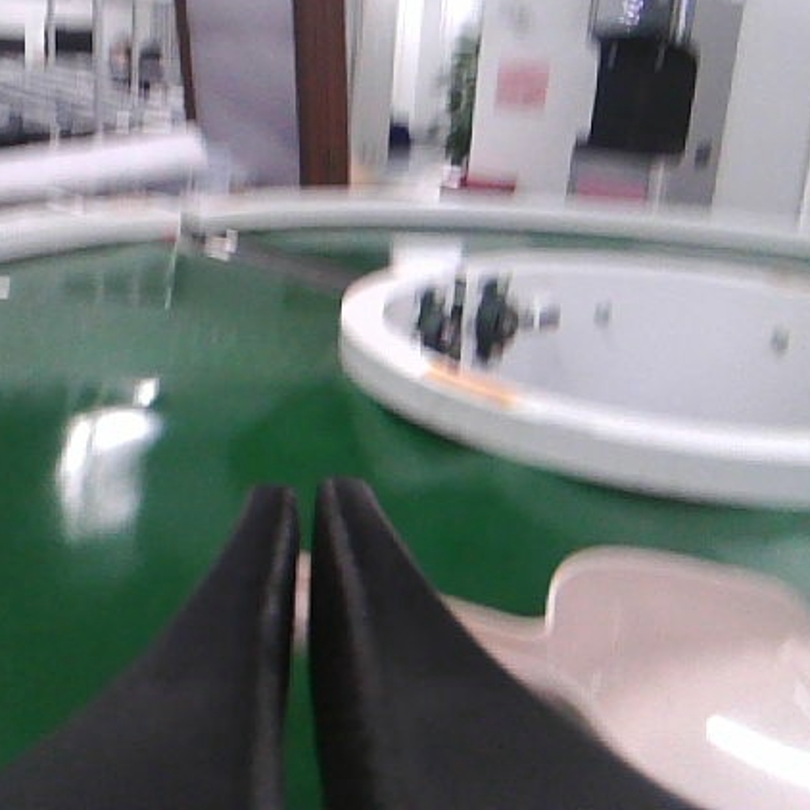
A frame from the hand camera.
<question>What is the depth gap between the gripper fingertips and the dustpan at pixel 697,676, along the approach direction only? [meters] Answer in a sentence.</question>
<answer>In the pointing direction, the distance still to close between the jaws and the dustpan at pixel 697,676 is 0.235 m.</answer>
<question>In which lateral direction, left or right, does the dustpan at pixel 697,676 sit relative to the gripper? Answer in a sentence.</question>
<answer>To line up with the dustpan at pixel 697,676, the gripper must shift right.</answer>
